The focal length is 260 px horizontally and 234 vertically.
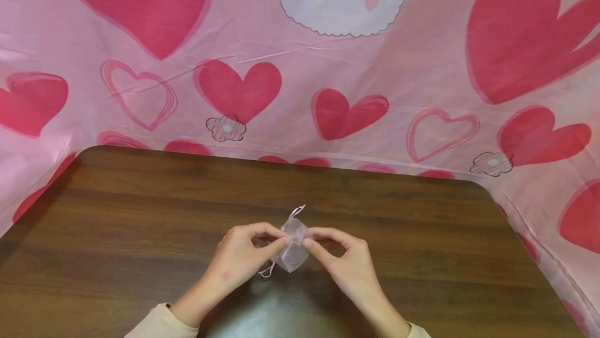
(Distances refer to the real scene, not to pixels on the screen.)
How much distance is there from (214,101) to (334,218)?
1.190ft

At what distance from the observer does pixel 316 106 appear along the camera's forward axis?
52.2 cm

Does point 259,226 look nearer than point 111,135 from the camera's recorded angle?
Yes

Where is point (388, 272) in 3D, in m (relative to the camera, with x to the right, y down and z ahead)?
(0.162, 0.211, 0.487)

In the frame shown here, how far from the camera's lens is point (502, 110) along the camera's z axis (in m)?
0.550

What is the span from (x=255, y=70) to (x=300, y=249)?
1.136 feet

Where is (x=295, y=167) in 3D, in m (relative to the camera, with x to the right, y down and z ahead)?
(-0.011, -0.005, 0.668)

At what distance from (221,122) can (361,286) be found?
0.440m

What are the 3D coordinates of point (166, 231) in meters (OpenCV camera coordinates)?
(-0.251, 0.130, 0.481)

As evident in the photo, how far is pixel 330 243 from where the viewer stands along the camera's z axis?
0.411m

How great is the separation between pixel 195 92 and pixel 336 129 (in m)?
0.293

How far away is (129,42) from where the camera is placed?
0.447m

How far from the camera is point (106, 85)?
0.512 metres

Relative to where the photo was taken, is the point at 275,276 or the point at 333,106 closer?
the point at 275,276

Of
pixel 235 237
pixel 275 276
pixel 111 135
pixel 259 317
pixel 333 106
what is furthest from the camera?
pixel 111 135

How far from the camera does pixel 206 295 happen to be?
29.7 cm

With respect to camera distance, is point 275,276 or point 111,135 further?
point 111,135

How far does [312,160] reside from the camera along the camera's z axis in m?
0.662

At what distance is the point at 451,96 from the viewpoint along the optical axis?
52.3 centimetres

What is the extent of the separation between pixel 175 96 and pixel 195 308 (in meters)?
0.419

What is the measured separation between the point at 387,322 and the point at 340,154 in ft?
1.346

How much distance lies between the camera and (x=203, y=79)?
0.485 meters

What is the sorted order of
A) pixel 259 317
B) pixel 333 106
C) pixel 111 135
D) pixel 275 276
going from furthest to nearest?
pixel 111 135, pixel 333 106, pixel 275 276, pixel 259 317
